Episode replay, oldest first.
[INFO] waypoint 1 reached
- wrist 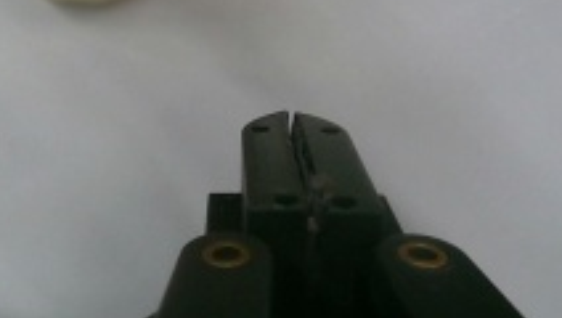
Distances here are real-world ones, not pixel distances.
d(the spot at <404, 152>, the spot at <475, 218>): 0.9 inches
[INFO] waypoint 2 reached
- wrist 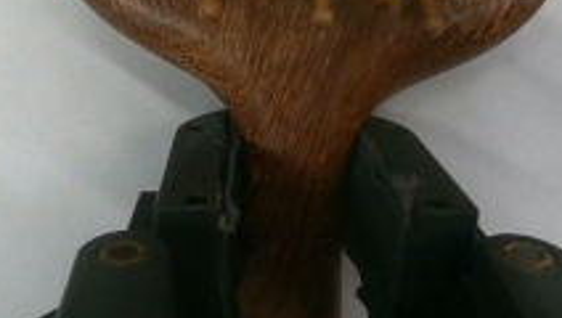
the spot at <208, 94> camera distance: 4.1 inches
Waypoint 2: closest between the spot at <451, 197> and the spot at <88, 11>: the spot at <451, 197>
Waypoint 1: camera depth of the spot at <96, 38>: 5.7 inches
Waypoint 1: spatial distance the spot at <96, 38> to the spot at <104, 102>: 0.7 inches
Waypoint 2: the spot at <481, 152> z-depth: 4.4 inches
